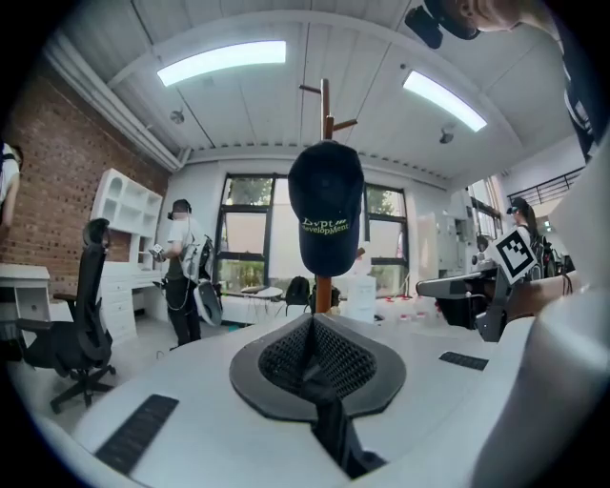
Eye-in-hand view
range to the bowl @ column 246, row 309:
no bowl in this image
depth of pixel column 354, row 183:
0.8 feet
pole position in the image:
column 324, row 294
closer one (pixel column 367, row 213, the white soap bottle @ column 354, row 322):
can't see any white soap bottle
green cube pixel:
no green cube visible
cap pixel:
column 326, row 206
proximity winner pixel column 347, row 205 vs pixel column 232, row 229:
pixel column 347, row 205
